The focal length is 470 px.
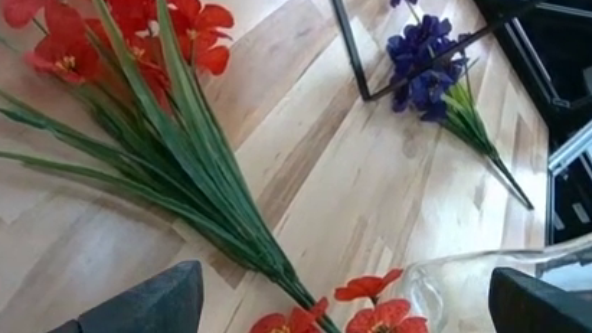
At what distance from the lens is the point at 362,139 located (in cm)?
35.0

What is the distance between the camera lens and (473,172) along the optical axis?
1.563ft

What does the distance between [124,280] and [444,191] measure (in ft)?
1.000

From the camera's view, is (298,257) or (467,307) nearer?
(298,257)

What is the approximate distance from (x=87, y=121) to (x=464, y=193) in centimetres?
35.2

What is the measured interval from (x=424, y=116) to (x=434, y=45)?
0.206ft

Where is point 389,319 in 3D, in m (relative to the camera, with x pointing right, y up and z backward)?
(0.040, -0.065, -0.192)

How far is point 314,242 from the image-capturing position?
10.79 inches

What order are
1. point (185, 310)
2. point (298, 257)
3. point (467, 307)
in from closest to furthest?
point (185, 310)
point (298, 257)
point (467, 307)

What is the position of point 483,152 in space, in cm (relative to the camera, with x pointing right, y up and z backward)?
(20.5, 1.5, -50.5)

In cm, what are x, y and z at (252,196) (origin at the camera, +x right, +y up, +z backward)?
(-2.3, -1.7, -25.4)

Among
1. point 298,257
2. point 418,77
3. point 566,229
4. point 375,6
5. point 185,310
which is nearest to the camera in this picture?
point 185,310

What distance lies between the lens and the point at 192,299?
9.8cm

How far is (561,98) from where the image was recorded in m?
0.748

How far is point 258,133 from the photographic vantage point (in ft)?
0.905

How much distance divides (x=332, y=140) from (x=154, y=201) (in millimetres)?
150

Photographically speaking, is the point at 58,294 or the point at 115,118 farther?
the point at 115,118

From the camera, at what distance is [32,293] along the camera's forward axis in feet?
0.540

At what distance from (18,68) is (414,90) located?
0.927 ft

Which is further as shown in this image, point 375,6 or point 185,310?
point 375,6

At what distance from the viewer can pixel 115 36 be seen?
0.590 ft

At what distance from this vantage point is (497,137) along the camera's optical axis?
567 millimetres

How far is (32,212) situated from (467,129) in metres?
0.408
